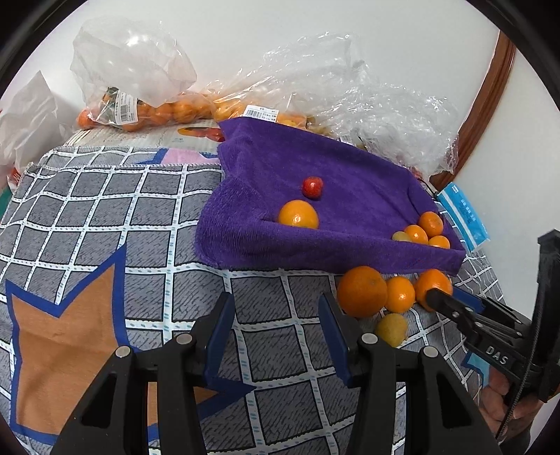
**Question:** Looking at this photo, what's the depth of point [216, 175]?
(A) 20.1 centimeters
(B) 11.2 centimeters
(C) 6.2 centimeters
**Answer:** (A) 20.1 centimeters

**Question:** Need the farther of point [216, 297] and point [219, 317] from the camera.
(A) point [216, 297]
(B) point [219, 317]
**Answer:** (A) point [216, 297]

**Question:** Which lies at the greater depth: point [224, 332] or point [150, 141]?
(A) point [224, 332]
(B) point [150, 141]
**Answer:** (B) point [150, 141]

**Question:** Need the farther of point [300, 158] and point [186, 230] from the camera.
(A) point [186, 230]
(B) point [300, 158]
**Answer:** (B) point [300, 158]

